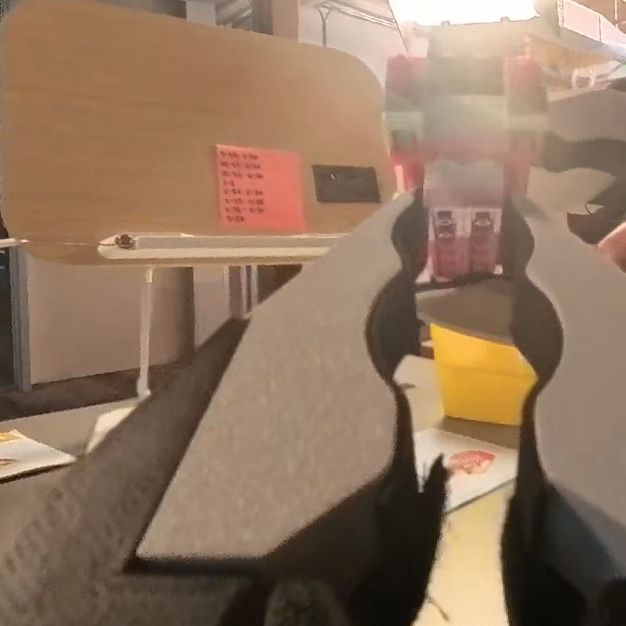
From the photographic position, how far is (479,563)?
326mm

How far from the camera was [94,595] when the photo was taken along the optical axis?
0.229 feet

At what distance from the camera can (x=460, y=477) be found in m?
0.44

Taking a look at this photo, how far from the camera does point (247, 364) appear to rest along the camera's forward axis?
93 millimetres

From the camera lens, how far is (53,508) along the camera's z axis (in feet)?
0.27

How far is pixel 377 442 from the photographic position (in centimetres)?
7.8

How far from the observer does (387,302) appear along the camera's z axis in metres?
0.10

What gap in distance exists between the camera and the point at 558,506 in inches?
2.64
